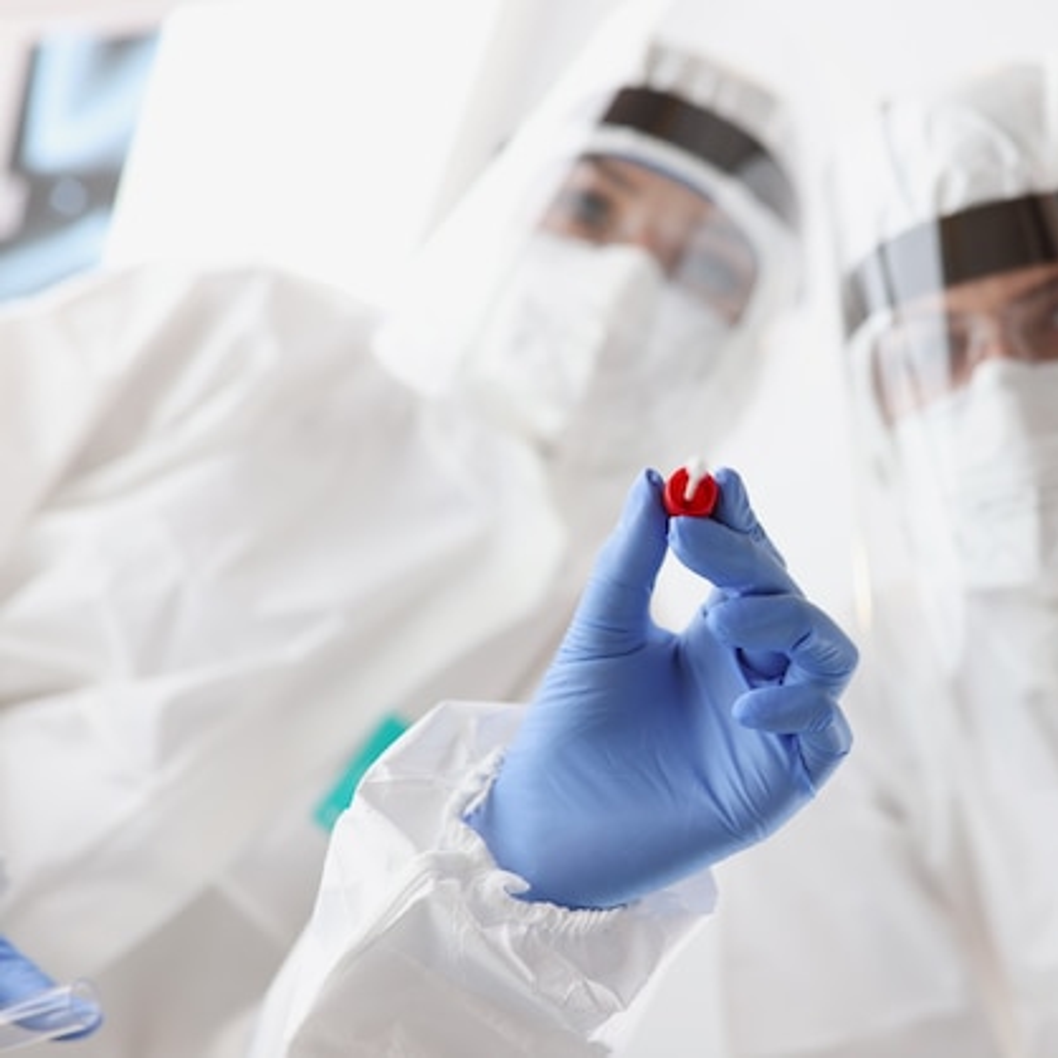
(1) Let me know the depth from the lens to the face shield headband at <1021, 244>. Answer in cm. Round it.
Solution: 114
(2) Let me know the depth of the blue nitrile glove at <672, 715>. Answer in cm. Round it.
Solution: 90
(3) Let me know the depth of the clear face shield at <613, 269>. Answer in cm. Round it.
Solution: 126
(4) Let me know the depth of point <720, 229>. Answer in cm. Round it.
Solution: 131
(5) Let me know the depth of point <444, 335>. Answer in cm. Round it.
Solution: 126
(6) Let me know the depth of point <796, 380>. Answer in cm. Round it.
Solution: 153
